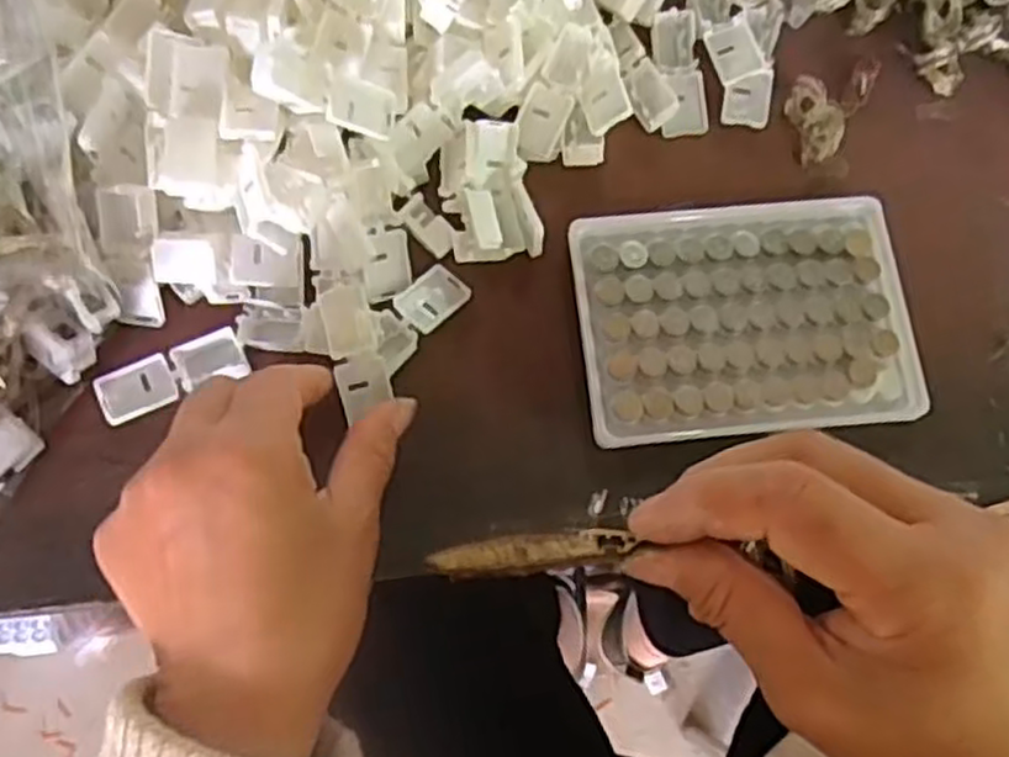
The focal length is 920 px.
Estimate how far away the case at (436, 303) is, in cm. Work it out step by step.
Endpoints: (404, 321), (457, 277)
Real span ≈ 2.7 cm
Apparent span = √((457 − 404)² + (321 − 277)²) = 69 px
Distance = focal length × real span / apparent span = 920 × 2.7 / 69 = 36.0 cm
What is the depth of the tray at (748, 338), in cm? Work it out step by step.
Endpoints: (581, 335), (906, 304)
Real span ≈ 13.1 cm
Apparent span = √((906 − 581)² + (335 − 304)²) = 326 px
Distance = focal length × real span / apparent span = 920 × 13.1 / 326 = 37.0 cm
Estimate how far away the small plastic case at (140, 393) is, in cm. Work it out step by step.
Endpoints: (98, 405), (174, 373)
Real span ≈ 3.1 cm
Apparent span = √((174 − 98)² + (405 − 373)²) = 82 px
Distance = focal length × real span / apparent span = 920 × 3.1 / 82 = 34.8 cm
